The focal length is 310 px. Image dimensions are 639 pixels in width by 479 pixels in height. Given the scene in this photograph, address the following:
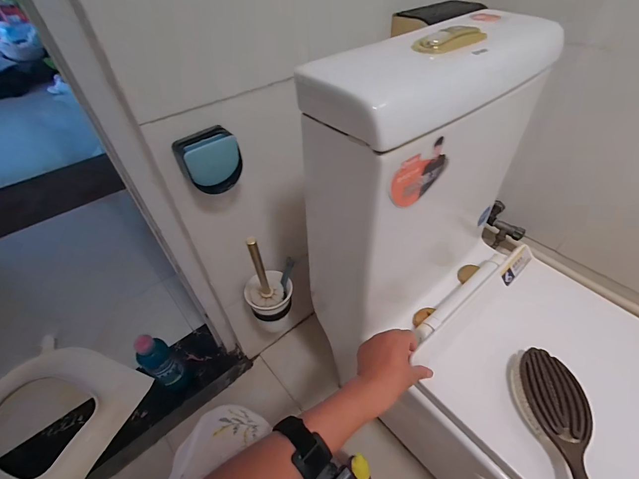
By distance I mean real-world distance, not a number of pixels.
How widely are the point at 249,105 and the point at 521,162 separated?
27.25 inches

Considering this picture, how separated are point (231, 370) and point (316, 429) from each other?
59.9 cm

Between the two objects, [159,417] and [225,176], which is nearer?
[225,176]

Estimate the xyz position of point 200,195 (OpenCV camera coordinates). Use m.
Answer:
(-0.197, -0.072, 0.514)

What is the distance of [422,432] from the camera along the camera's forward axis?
726mm

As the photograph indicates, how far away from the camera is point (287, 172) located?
64.9 centimetres

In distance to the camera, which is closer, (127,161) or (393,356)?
(393,356)

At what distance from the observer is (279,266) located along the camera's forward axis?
739 mm

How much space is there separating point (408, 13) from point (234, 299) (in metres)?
0.70

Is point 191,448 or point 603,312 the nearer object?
point 191,448

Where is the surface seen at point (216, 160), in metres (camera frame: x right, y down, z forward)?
(-0.155, -0.120, 0.470)

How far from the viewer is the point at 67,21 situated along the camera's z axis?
35.6cm

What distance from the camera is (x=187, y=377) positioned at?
82.5 cm

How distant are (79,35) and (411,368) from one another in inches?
22.92

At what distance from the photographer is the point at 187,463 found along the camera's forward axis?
12.95 inches

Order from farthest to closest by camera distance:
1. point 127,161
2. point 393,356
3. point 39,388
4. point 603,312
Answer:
point 39,388 → point 603,312 → point 127,161 → point 393,356

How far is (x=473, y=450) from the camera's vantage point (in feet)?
1.37

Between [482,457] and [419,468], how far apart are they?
0.36 meters

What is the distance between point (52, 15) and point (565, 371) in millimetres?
778

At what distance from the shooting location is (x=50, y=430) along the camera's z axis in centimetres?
72.2

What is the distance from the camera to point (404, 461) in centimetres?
71.0

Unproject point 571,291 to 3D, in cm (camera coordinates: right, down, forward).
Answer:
(44.8, 9.2, 55.5)

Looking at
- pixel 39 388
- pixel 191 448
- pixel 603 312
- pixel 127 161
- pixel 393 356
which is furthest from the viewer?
pixel 39 388
